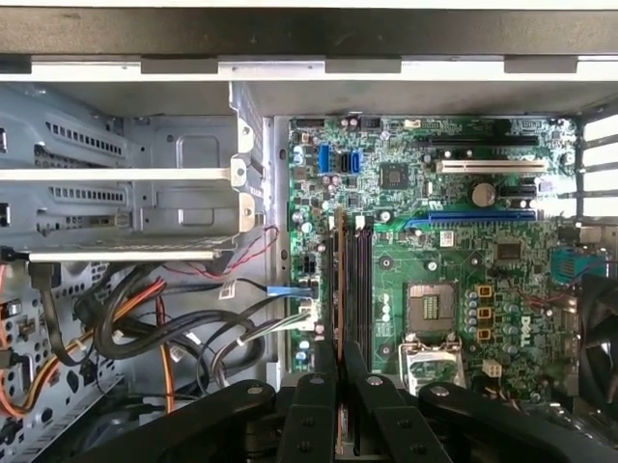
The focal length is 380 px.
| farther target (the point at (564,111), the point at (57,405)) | the point at (564,111) |
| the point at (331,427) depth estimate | 85 millimetres |
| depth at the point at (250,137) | 170 millimetres |
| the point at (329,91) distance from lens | 254 millimetres |
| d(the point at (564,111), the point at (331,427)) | 337 millimetres |
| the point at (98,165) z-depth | 267 millimetres |
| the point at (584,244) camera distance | 300 millimetres |
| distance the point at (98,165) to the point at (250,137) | 158 millimetres |
